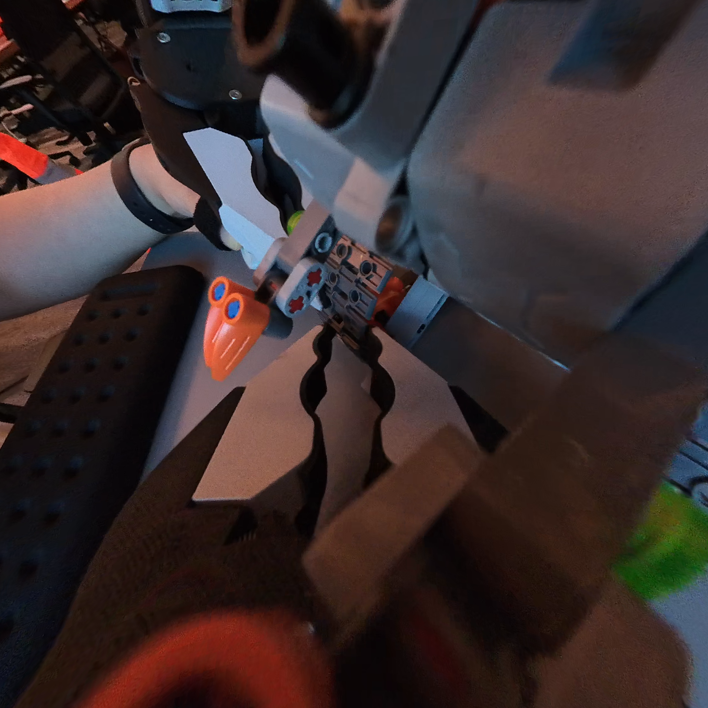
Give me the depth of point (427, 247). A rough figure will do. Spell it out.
six centimetres

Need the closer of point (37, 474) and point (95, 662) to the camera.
point (95, 662)

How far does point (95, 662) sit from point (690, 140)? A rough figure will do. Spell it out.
ten centimetres

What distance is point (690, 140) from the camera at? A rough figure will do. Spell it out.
three centimetres

